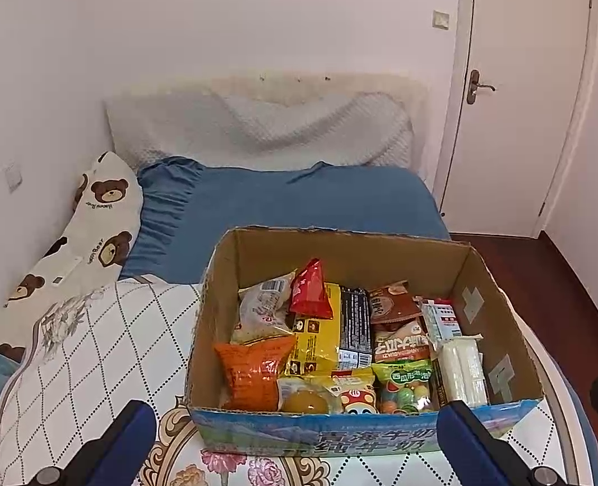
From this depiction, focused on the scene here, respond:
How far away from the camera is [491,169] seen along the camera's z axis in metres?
1.68

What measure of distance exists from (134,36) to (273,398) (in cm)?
157.2

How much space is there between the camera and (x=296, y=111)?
1434 mm

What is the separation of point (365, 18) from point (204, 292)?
4.739 ft

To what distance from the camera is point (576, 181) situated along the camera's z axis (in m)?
1.55

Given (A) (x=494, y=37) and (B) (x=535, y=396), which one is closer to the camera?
(B) (x=535, y=396)

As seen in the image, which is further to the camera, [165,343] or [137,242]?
[137,242]

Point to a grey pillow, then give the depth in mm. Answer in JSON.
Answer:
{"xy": [259, 131], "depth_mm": 1464}

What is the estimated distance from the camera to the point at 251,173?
1479 millimetres

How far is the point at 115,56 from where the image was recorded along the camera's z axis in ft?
4.08

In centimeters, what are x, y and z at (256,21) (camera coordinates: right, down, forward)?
(-17.2, -95.4, 125.2)

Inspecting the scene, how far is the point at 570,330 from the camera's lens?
1344mm

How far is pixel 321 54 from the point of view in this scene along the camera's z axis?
1356 mm

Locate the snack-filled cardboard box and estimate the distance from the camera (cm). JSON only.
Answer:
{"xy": [504, 313], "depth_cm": 34.2}

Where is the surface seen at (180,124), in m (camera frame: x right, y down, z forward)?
(-0.520, -0.546, 1.426)

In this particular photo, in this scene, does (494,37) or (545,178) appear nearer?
(494,37)

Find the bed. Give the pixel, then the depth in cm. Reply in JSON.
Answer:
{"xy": [302, 200], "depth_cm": 130.3}

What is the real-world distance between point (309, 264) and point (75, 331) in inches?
13.46

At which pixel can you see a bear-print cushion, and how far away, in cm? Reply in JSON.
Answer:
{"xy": [97, 235], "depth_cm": 106.3}

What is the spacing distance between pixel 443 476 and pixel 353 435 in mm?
124

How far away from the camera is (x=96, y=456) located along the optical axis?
6.6 cm
